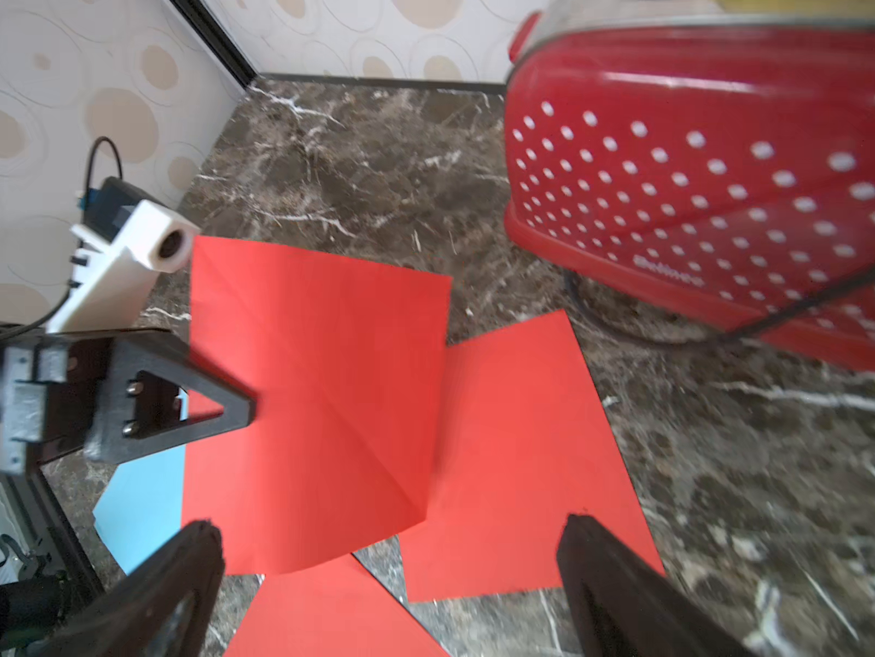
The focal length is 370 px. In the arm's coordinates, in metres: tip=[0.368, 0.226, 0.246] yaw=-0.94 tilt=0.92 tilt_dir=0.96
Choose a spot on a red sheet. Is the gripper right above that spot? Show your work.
Red sheet: pixel (529, 461)
Going straight down, the gripper lands at: (506, 506)
Offset right in the image ≈ 0.021 m
Offset up in the image ≈ 0.032 m
Image right, in the arm's axes = (cos(yaw), sin(yaw)) = (cos(-0.94), sin(-0.94)) = (0.590, -0.808)
Image up, in the arm's axes = (-sin(yaw), cos(yaw)) = (0.808, 0.590)
Move = offset right * image right + offset up * image up = 0.021 * (0.590, -0.808) + 0.032 * (0.808, 0.590) = (0.038, 0.002) m
Goal = tip + move = (0.368, 0.226) + (0.038, 0.002) = (0.406, 0.228) m
Distance to move = sqrt(0.038^2 + 0.002^2) = 0.038 m
Lined up (within 0.02 m)? 0.038 >= 0.02, so no
